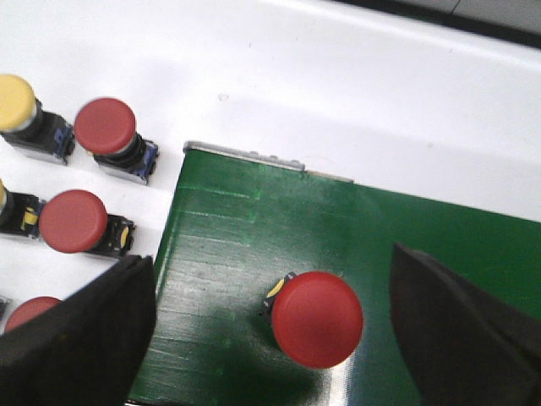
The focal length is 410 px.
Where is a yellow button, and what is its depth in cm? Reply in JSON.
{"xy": [15, 101], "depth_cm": 26.1}
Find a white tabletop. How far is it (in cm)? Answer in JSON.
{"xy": [355, 94], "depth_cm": 36.3}
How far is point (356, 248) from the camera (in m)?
0.255
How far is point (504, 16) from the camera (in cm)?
36.5
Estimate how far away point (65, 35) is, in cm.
36.3
